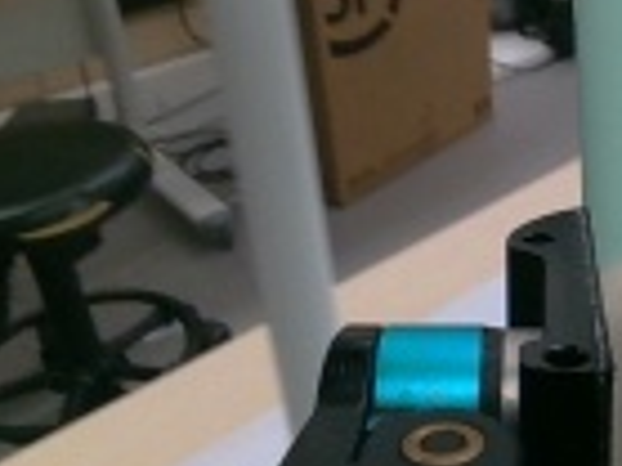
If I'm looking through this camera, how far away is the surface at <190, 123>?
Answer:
Approx. 8.2ft
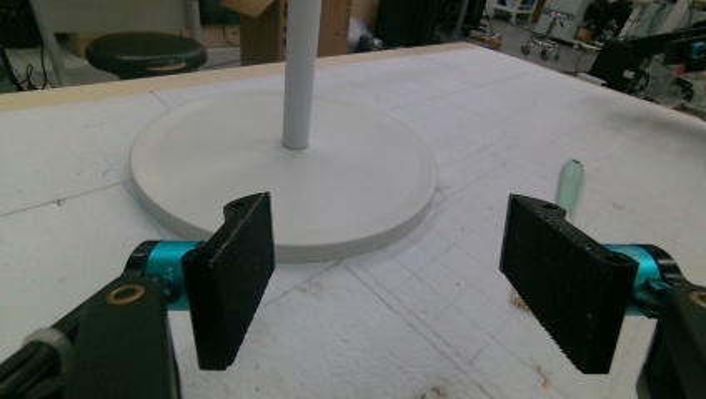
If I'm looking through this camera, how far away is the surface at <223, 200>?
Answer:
Approx. 0.6ft
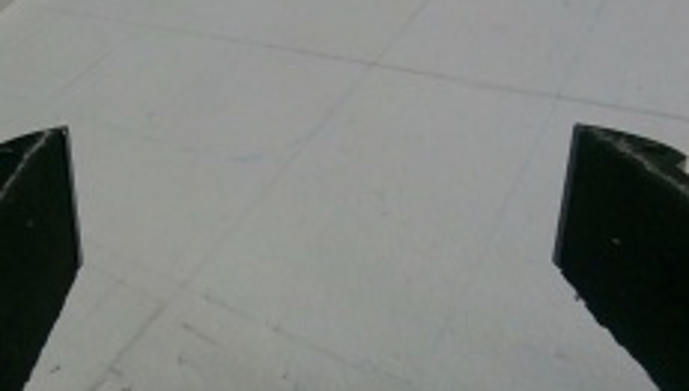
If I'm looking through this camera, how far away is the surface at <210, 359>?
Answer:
Approx. 0.6ft
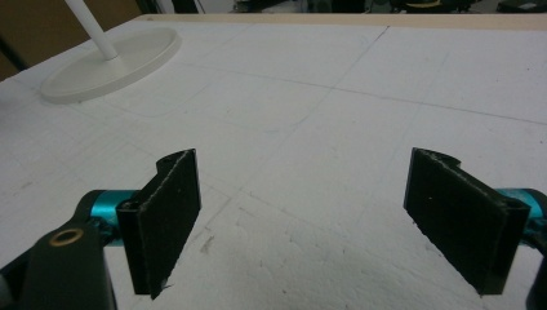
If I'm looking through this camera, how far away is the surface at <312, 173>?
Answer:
Approx. 0.6ft
